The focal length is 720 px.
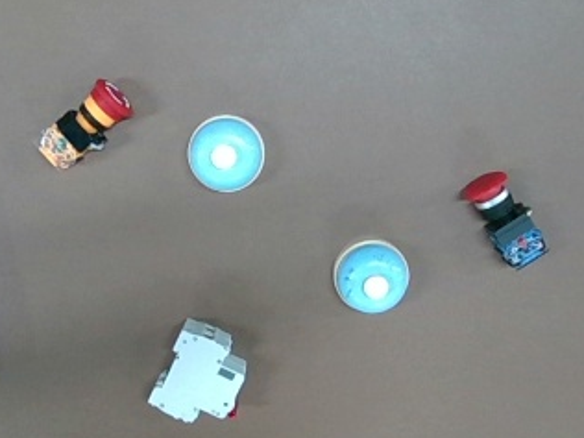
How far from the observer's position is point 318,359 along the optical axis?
0.634 metres

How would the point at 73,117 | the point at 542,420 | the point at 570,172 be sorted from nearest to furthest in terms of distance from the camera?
the point at 73,117, the point at 570,172, the point at 542,420

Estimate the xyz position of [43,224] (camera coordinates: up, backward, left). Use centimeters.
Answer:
(-0.5, -61.2, 21.4)

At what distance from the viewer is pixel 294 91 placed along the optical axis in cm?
59.4

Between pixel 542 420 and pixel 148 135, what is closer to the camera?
pixel 148 135

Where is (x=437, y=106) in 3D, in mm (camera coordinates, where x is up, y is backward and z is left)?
(93, -597, -120)

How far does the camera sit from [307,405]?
64.2cm

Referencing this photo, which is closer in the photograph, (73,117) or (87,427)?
(73,117)

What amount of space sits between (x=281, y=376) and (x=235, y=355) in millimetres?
45

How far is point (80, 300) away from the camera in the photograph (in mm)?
624

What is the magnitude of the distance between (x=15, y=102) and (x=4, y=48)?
0.145ft

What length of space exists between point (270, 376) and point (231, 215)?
0.489 feet

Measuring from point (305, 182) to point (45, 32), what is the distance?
0.248 m

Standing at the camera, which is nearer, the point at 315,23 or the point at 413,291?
the point at 315,23

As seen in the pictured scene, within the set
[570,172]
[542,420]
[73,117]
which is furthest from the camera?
[542,420]

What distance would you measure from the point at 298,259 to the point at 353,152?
0.103 m

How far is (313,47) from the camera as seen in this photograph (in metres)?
0.588

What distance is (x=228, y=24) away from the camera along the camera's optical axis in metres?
0.585

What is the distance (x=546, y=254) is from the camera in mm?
619

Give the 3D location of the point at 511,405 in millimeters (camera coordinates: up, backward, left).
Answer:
(-168, -643, -197)

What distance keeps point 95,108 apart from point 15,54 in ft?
0.295

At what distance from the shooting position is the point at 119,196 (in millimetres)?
609

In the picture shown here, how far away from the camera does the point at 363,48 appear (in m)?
0.589
